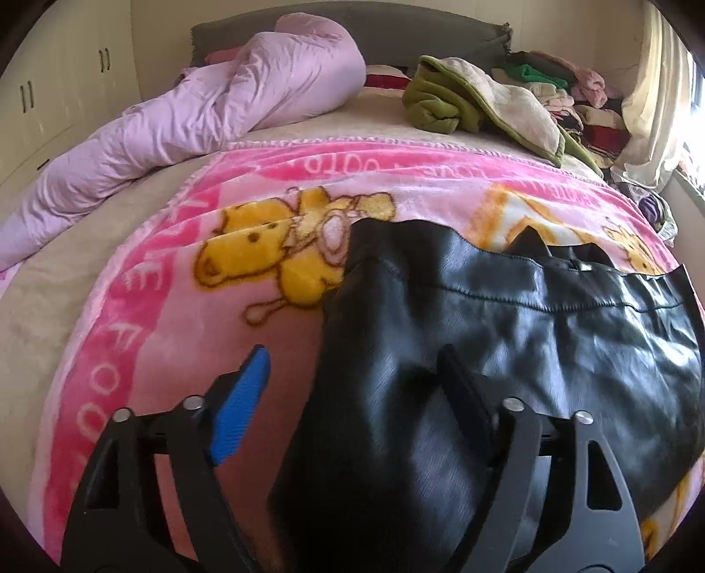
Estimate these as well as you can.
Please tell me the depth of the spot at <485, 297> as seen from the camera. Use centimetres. I'd say 14.3cm.
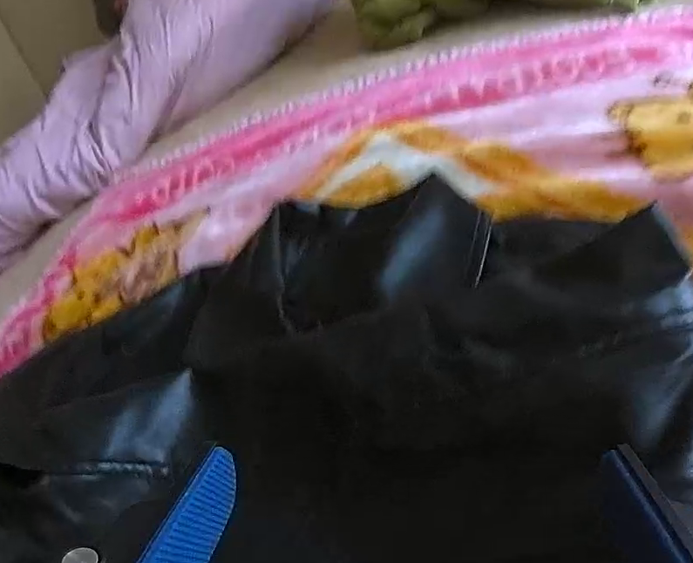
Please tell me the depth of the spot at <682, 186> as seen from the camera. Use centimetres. I'd say 28.6cm.
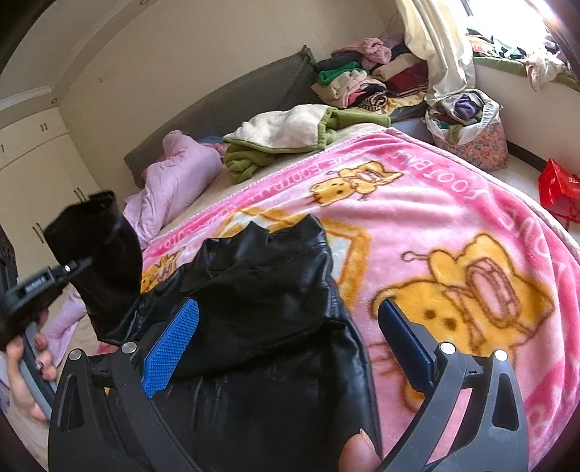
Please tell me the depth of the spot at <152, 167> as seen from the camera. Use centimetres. I'd say 101.0cm.
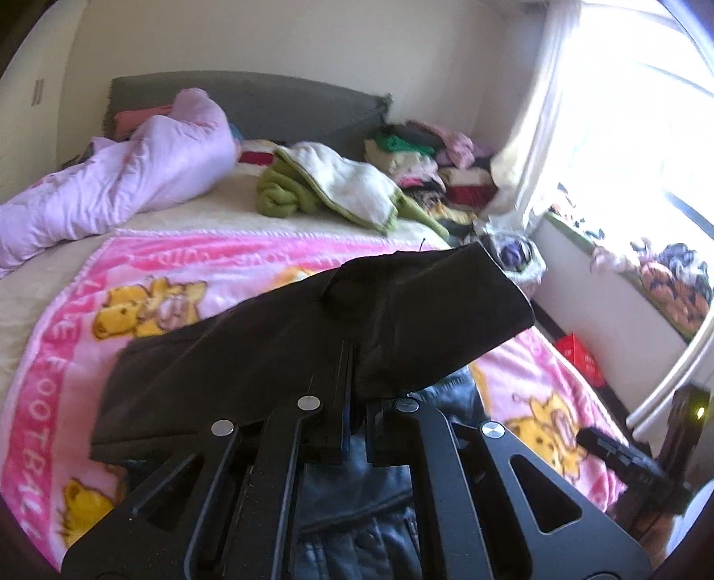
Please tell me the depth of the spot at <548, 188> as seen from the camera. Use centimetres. I'd say 149.9cm.
